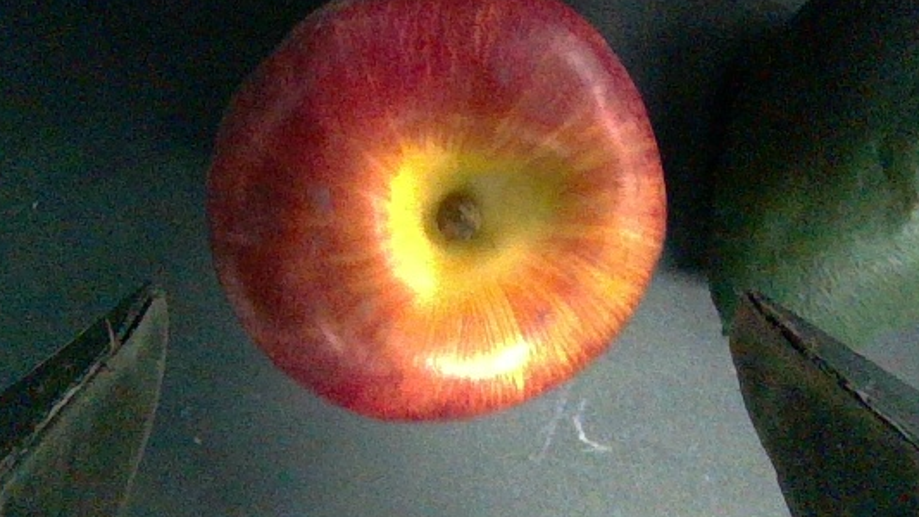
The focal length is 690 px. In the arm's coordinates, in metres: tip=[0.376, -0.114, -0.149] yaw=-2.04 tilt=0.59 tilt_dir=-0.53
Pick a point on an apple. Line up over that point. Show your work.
Apple: at (437, 199)
Spot straight below the gripper: (444, 310)
Error right in the image ≈ -0.001 m
Error up in the image ≈ 0.016 m
Image right, in the arm's axes = (cos(yaw), sin(yaw)) = (cos(-2.04), sin(-2.04)) = (-0.452, -0.892)
Image up, in the arm's axes = (-sin(yaw), cos(yaw)) = (0.892, -0.452)
Move = error right * image right + error up * image up = -0.001 * (-0.452, -0.892) + 0.016 * (0.892, -0.452) = (0.015, -0.006) m
Goal = tip + move = (0.376, -0.114) + (0.015, -0.006) = (0.391, -0.120) m
Distance to move = sqrt(0.015^2 + (-0.006)^2) = 0.016 m
Lined up to begin with (within 0.02 m)? 0.016 < 0.02, so yes
